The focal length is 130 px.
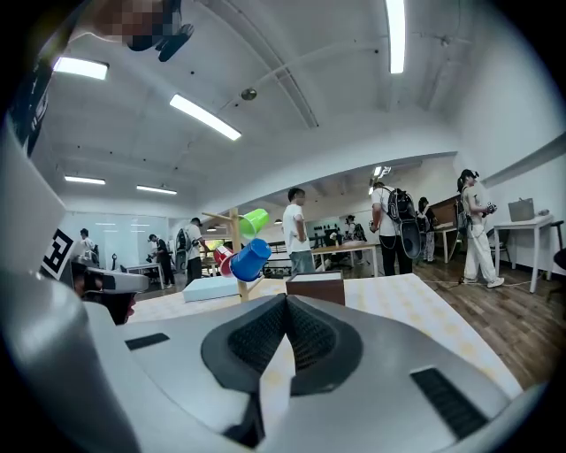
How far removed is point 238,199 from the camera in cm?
384.9

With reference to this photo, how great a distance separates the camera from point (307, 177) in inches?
113.57

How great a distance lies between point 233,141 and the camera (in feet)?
10.46

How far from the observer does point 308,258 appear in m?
1.66

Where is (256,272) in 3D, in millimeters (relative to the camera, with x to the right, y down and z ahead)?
(-58, 87, 260)

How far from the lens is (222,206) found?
418.8 cm

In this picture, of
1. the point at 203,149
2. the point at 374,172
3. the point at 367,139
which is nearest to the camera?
the point at 367,139

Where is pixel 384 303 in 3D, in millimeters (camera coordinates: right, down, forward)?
(315, 236, 333)

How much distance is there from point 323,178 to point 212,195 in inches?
151.00

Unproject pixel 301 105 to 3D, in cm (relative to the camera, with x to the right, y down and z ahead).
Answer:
(33.9, -257.3, 218.4)

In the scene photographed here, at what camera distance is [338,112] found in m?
2.42

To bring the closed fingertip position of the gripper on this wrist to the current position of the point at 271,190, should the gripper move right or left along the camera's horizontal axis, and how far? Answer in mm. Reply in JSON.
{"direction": "left", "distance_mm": 344}

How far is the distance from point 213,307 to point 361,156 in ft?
10.55

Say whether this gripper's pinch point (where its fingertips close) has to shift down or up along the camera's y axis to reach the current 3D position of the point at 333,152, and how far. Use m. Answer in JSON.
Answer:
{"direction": "up", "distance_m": 1.729}

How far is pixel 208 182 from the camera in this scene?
4.55 m

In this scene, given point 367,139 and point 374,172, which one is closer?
point 367,139

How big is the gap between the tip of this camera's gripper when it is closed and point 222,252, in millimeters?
274

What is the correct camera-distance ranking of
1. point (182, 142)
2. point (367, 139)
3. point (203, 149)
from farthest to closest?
1. point (203, 149)
2. point (182, 142)
3. point (367, 139)

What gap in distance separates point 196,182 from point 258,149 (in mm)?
3036

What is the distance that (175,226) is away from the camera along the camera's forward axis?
445.2 cm

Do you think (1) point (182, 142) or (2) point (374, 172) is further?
(2) point (374, 172)

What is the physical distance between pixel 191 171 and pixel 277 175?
332.6 cm

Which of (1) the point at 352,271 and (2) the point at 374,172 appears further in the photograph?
(2) the point at 374,172

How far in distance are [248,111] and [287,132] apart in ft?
3.73

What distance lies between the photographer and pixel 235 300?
1.821ft

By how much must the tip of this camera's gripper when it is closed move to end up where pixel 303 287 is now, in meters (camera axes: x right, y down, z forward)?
(0.072, 0.144, 0.326)

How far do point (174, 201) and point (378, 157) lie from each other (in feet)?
22.00
